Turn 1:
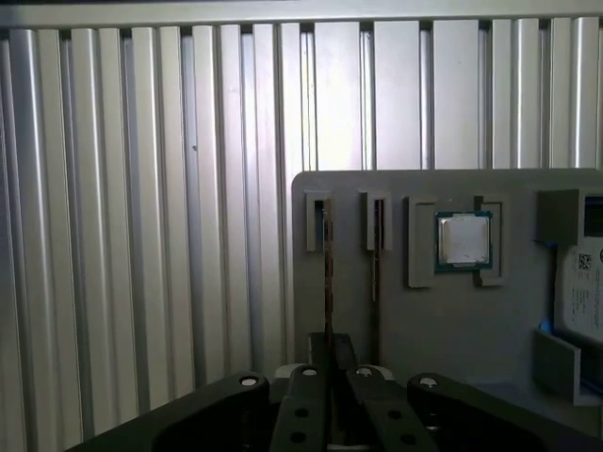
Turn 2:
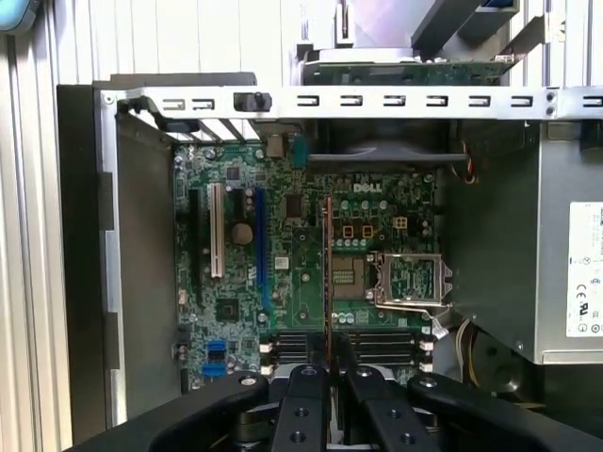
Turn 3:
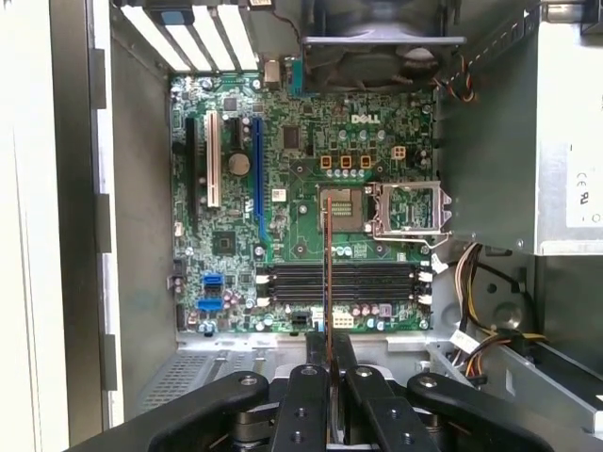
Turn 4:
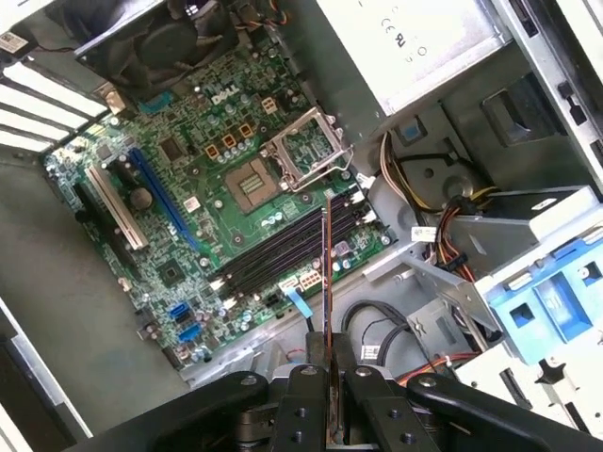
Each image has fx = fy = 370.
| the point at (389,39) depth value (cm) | 20.4 |
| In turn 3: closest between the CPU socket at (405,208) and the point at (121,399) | point at (121,399) |
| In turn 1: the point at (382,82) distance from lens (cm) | 24.4 |
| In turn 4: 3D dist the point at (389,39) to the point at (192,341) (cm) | 30.4 |
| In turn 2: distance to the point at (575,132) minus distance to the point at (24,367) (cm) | -15.9 |
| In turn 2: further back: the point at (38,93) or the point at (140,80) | point at (38,93) |
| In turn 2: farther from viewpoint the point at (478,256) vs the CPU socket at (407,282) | CPU socket at (407,282) |
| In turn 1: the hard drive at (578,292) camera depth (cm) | 21.9 |
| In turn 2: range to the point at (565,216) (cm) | 21.0 |
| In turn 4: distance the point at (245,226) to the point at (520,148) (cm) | 23.5 |
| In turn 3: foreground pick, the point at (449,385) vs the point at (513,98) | point at (449,385) |
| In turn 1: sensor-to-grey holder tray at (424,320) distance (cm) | 24.6 |
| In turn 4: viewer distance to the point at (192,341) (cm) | 35.7 |
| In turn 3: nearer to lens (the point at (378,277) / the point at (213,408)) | point at (213,408) |
